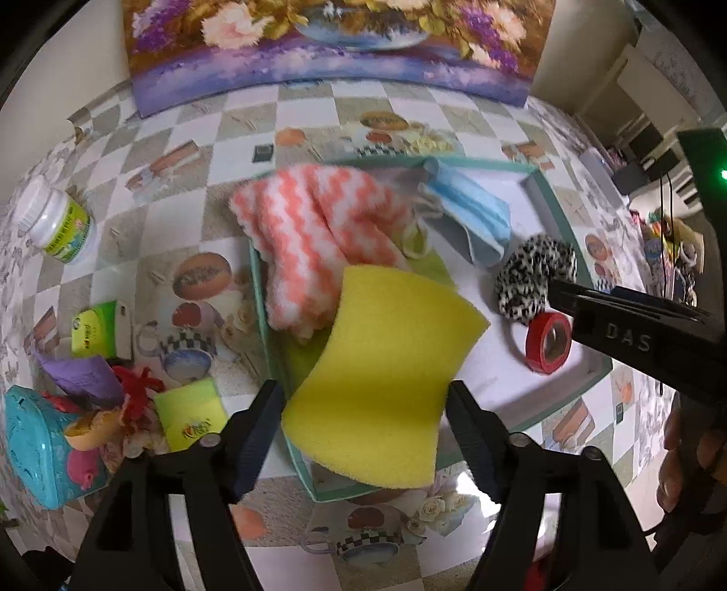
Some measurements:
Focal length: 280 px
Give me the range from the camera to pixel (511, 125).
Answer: approx. 293 mm
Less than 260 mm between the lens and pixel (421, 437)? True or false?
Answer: true
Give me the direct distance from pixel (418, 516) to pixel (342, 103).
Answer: approx. 411 mm
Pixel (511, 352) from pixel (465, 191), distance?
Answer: approx. 138 mm
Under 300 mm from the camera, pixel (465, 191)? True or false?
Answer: true
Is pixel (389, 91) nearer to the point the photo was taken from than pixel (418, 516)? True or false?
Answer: false
